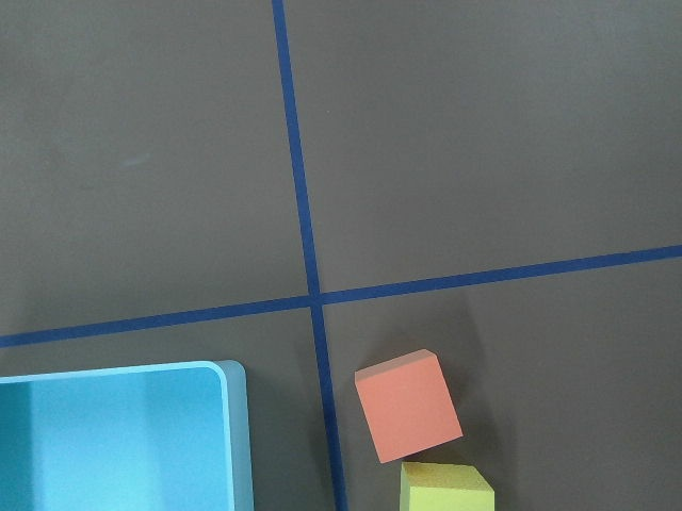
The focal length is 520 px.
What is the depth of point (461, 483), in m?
0.375
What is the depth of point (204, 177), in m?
0.450
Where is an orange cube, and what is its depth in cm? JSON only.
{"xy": [406, 399], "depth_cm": 36.7}
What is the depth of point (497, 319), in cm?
43.4
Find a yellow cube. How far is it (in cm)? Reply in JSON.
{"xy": [432, 487], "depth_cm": 36.3}
